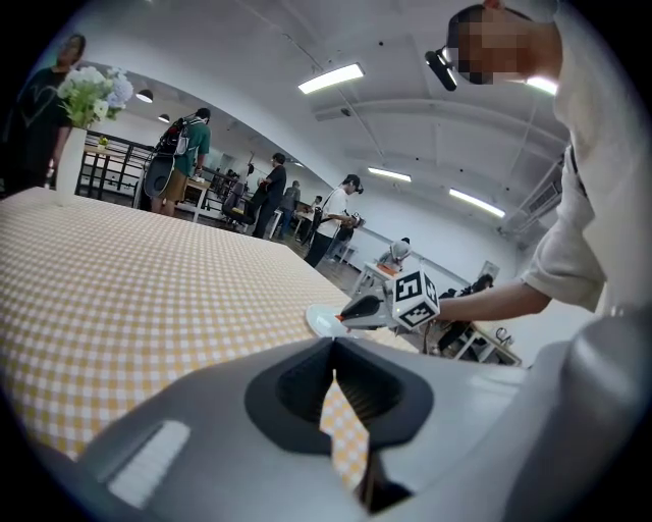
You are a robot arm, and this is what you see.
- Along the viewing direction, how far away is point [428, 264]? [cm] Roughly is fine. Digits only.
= 381
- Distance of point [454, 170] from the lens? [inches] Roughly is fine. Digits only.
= 100
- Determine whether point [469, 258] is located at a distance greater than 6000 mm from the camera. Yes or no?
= no
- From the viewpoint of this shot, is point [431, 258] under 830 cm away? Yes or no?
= yes
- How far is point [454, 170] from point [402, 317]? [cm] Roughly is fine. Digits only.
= 408
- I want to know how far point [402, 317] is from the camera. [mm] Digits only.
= 226
